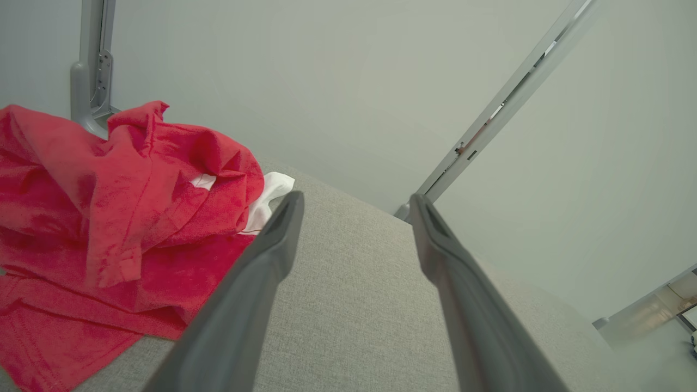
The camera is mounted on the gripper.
lens-to-point at (399, 323) distance (centimeters)	31.5
the point at (144, 126) depth from viewpoint (centimeters)	18.5
nearer item, the point at (84, 146) vs the point at (536, 24)	point at (84, 146)
the point at (392, 86) or the point at (374, 159) farther away	point at (374, 159)
dist the point at (392, 86) to the point at (84, 146) (centimeters)	66.7
the point at (562, 35) depth estimate (centimeters)	62.6
